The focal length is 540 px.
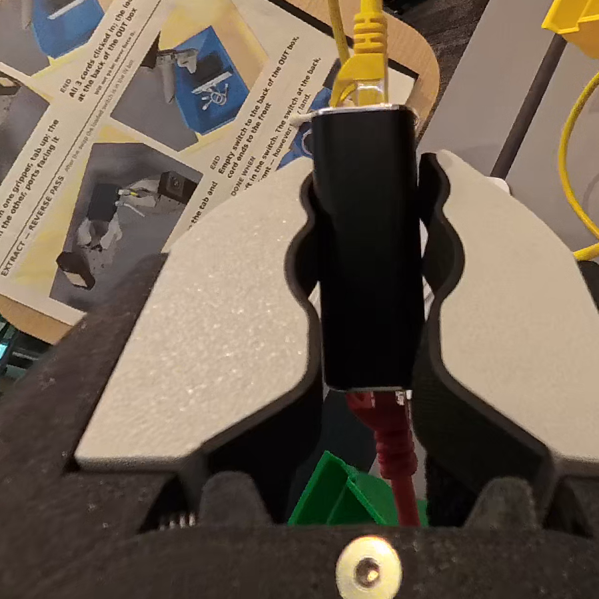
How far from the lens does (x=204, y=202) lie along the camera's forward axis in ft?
1.351

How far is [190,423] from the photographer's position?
0.073 meters

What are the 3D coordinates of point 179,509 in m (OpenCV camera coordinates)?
(-0.013, 0.023, 0.072)

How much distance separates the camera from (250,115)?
40.4cm

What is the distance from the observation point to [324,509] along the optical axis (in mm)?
408

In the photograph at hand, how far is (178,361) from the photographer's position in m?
0.080

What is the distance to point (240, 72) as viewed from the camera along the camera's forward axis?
40.0 cm

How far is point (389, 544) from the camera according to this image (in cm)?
5.7

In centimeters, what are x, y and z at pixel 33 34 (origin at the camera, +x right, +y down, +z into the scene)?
(-19.6, -20.2, 40.3)

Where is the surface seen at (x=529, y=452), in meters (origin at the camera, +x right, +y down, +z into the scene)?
(0.028, 0.018, 0.065)

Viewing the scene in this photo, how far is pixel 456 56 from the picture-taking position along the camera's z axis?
1.989m

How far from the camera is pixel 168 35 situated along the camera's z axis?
1.292ft
